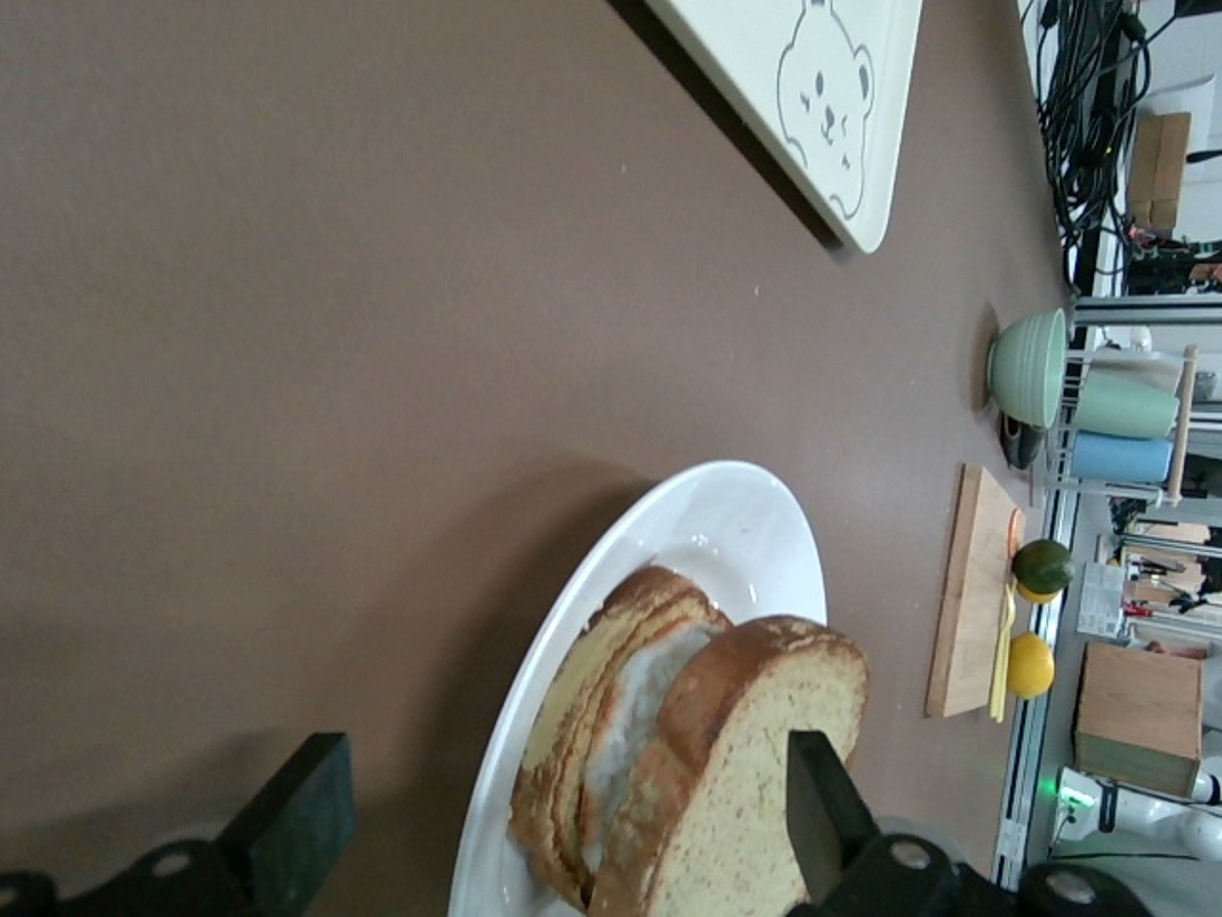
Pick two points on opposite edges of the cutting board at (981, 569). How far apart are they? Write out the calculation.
True size: about 23.5 cm
Edges: (959, 712), (995, 480)
Size in the image = sqrt((995 - 959)^2 + (712 - 480)^2) = 235 px
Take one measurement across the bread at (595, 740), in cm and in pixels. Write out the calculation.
True size: about 10.1 cm
Edges: (531, 866), (681, 576)
Size in the image = sqrt((681 - 531)^2 + (866 - 576)^2) = 326 px
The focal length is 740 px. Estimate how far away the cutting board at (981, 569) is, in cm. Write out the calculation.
Distance from the camera = focal length * true size / size in the image = 740 * 23.5 / 235 = 74.0 cm
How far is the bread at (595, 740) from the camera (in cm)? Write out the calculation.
Distance from the camera = focal length * true size / size in the image = 740 * 10.1 / 326 = 22.9 cm
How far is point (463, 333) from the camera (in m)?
0.195
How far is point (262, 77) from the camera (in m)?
0.146
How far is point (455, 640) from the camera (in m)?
0.203
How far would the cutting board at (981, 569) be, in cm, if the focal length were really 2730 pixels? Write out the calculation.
Distance from the camera = focal length * true size / size in the image = 2730 * 23.5 / 235 = 273.0 cm
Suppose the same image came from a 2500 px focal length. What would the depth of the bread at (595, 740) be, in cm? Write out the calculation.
Distance from the camera = focal length * true size / size in the image = 2500 * 10.1 / 326 = 77.5 cm
